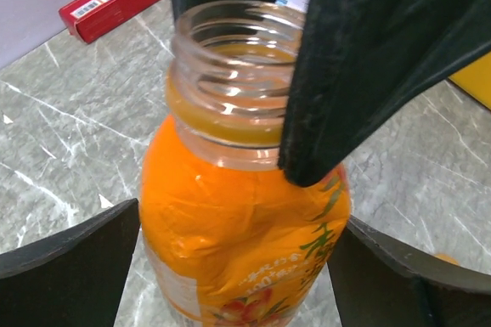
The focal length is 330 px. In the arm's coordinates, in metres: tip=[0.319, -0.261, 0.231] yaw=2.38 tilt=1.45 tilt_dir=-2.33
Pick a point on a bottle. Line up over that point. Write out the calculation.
Bottle: at (239, 240)
Where the gripper would land: (237, 304)
Offset right in the picture ≈ 0.006 m
Offset up in the picture ≈ -0.035 m, after correcting for the viewing angle (in raw pixels, the point is above the landing spot)
Picture right, in the arm's axes = (cos(yaw), sin(yaw)) = (cos(2.38), sin(2.38)) = (-0.724, 0.690)
Picture up, in the arm's axes = (-sin(yaw), cos(yaw)) = (-0.690, -0.724)
Move = offset right · picture right + offset up · picture up = 0.006 · (-0.724, 0.690) + (-0.035) · (-0.690, -0.724) = (0.020, 0.029) m
New position = tip + move = (0.319, -0.261) + (0.020, 0.029) = (0.339, -0.232) m
Distance to move = √(0.020² + 0.029²) = 0.035 m
Lined up to begin with (within 0.02 m)? 0.035 ≥ 0.02, so no
